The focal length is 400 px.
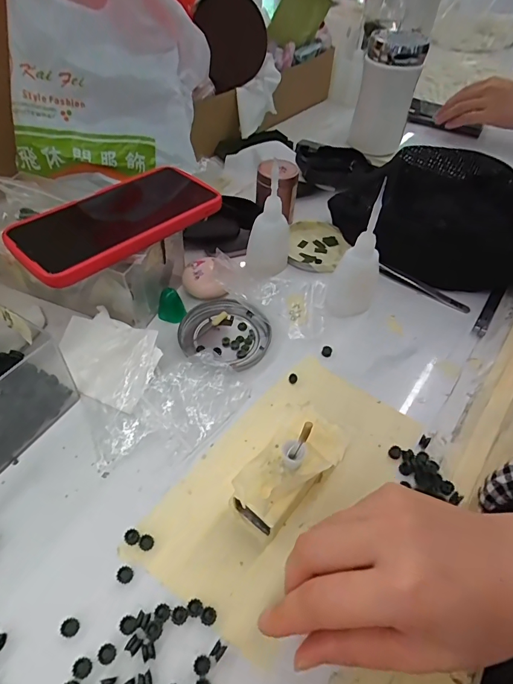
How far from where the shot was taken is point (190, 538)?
25.1cm

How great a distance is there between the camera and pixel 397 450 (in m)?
0.292

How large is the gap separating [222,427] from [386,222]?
25.1cm

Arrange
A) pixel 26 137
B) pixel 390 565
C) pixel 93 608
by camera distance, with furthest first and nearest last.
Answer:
pixel 26 137 → pixel 93 608 → pixel 390 565

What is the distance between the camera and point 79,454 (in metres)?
0.284

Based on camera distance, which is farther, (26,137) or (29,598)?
(26,137)

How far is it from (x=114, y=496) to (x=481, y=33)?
3.904 feet

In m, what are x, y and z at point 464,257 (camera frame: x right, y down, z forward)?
(0.195, -0.079, 0.379)

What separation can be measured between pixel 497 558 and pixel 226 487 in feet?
0.521

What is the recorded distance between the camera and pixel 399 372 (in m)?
0.346

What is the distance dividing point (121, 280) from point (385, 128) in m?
0.556

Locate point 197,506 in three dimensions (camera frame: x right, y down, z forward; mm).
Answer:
(-39, 108, 265)

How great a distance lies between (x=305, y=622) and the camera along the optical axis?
7.16 inches

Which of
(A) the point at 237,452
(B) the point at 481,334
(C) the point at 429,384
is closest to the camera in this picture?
(A) the point at 237,452

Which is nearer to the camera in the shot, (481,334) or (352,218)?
(481,334)

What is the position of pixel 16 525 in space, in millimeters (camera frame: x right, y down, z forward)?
(-150, 115, 252)

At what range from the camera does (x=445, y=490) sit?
276mm

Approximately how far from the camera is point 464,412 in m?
0.321

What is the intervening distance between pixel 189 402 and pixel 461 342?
0.825ft

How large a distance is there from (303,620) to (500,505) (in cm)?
14.7

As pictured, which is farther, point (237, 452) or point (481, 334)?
point (481, 334)

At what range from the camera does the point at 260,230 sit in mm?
390

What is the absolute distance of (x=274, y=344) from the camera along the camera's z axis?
0.354m
